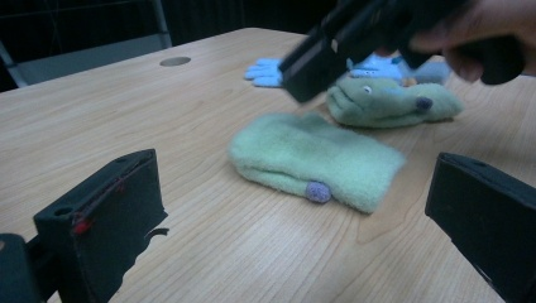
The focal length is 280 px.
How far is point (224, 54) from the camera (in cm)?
46.6
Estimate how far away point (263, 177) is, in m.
0.187
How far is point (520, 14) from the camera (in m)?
0.135
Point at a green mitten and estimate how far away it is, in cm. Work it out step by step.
Pixel: (304, 157)
Edge pixels: (240, 132), (390, 182)
Size in the image = √((390 − 240)² + (182 − 132)²) = 158 px
Physical size ≈ 10.5 cm
Distance from the camera = focal length × physical size / size in the image = 280 × 10.5 / 158 = 18.6 cm
